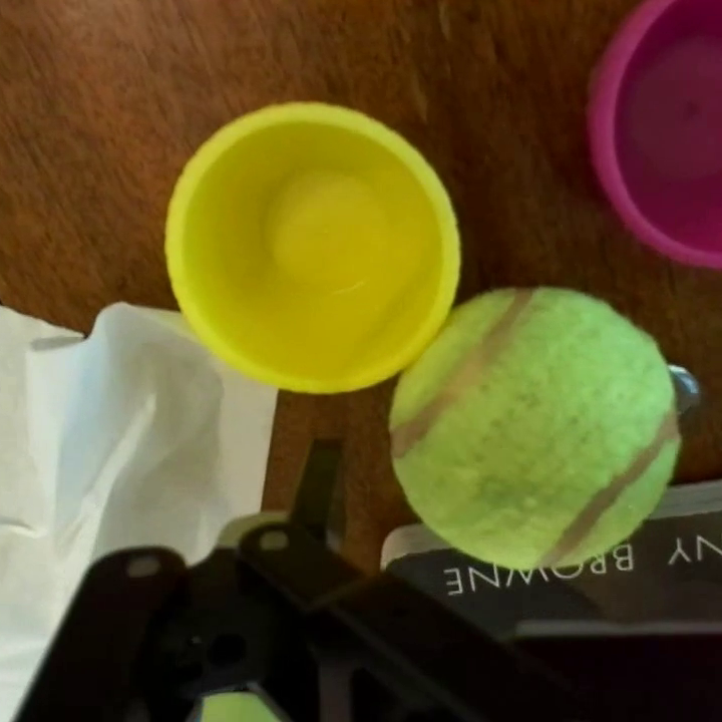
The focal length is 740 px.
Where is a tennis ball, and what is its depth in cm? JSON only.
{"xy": [534, 431], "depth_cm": 13.8}
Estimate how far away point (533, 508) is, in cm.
14.2
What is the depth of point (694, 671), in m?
0.09
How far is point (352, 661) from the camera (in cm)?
9.1
